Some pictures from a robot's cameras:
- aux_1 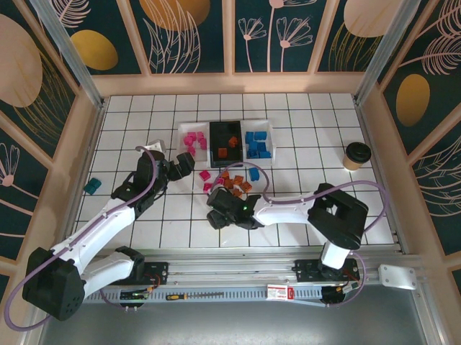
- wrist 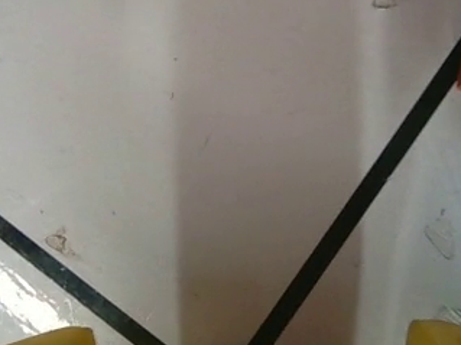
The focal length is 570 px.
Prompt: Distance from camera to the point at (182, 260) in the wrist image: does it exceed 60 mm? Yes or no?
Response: Yes

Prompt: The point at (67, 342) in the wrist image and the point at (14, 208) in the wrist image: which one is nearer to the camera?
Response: point at (67, 342) in the wrist image

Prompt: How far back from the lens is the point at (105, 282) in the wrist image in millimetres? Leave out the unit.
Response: 116

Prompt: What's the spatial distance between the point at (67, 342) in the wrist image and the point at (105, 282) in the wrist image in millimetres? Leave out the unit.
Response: 32

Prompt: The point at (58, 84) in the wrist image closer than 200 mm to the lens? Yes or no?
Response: Yes

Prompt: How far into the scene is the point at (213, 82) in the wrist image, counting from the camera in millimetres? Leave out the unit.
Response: 115

